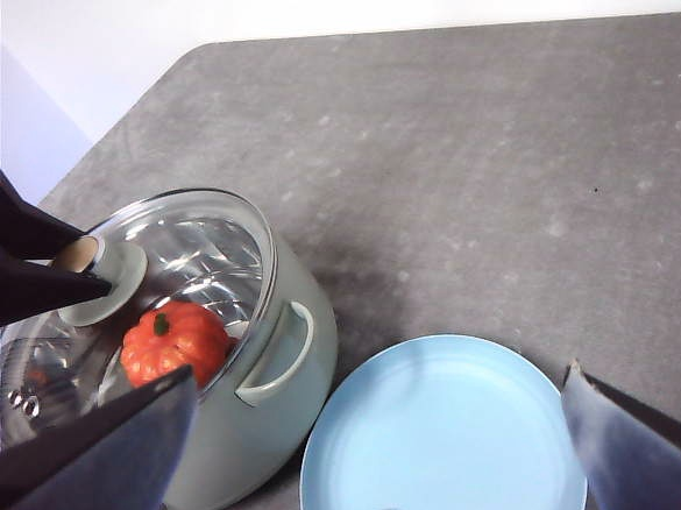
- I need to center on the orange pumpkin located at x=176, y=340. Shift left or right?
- It's left for the orange pumpkin located at x=176, y=340.
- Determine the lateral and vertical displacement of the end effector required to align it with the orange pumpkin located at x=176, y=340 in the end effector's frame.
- The gripper should go 0.157 m to the left and 0.118 m down.
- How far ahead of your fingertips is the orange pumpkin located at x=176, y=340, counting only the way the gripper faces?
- 0.244 m or so.
